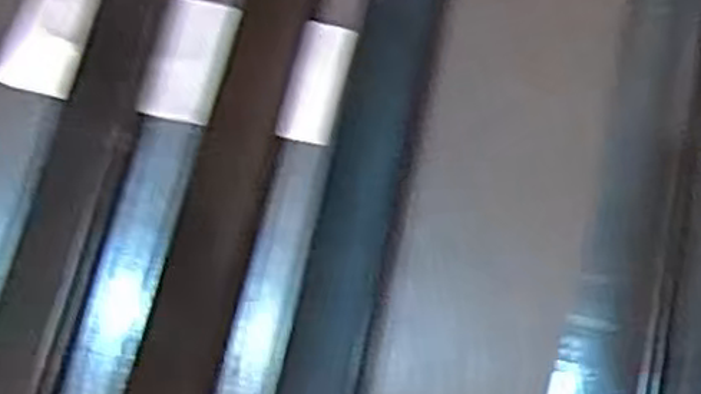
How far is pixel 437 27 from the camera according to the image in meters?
0.49

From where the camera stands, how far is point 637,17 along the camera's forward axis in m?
0.47

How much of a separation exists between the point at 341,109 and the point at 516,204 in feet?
0.33

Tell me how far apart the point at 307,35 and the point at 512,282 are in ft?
0.54

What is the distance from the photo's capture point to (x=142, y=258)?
17.17 inches

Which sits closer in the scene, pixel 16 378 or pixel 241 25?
pixel 16 378

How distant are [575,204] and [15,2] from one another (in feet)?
1.00

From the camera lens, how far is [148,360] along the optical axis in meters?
0.42

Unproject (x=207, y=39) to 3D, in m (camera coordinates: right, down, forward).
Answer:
(-0.071, -0.079, 0.487)

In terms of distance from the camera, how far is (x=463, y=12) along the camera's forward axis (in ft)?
1.61

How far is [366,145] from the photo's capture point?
18.43 inches

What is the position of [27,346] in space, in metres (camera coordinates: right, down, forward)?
(-0.147, 0.069, 0.447)

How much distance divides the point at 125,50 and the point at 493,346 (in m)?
0.24

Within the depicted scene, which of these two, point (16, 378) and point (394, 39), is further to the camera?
point (394, 39)

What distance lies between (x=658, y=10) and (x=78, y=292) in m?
0.32

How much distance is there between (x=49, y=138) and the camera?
480 mm

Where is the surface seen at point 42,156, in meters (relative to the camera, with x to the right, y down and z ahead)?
(-0.149, -0.019, 0.477)

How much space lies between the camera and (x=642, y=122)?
46.5 centimetres

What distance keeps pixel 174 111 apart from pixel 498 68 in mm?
164

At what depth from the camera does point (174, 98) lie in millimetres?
478

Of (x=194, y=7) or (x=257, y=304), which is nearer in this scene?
(x=257, y=304)
